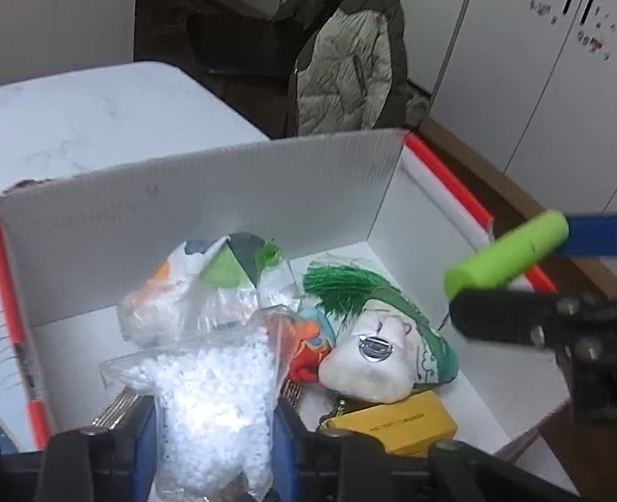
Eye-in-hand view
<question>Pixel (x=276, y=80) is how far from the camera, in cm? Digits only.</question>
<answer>133.5</answer>
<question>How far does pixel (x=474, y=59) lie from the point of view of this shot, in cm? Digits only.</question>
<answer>184.1</answer>
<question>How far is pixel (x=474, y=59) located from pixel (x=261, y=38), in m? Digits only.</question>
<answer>0.850</answer>
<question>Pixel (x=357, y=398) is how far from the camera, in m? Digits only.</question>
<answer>0.286</answer>
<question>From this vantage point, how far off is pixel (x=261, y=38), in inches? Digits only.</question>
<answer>58.5</answer>
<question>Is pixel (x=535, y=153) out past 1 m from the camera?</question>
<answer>yes</answer>
